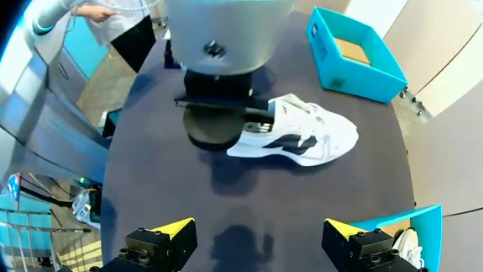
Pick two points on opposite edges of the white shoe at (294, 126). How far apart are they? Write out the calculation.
Actual span ≈ 12.1 cm
Endpoints: (290, 159), (299, 97)
Span in the image = sqrt((299 - 290)^2 + (159 - 97)^2) = 63 px
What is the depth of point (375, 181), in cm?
43.5
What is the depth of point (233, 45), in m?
0.10
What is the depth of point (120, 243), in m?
0.31
